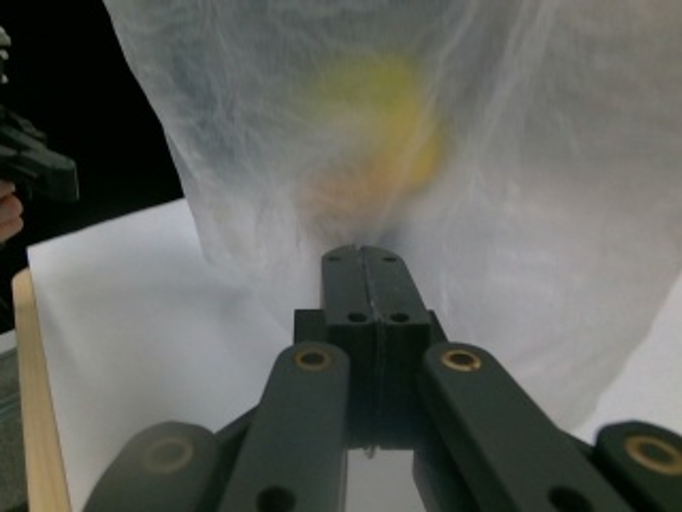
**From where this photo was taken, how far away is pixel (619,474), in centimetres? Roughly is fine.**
5 centimetres

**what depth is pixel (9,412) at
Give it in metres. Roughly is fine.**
1.40 metres

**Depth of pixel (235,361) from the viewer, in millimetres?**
330 millimetres

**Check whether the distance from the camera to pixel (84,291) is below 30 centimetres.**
No

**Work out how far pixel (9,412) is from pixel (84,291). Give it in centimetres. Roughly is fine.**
134 centimetres

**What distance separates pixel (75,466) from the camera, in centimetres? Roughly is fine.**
27 centimetres

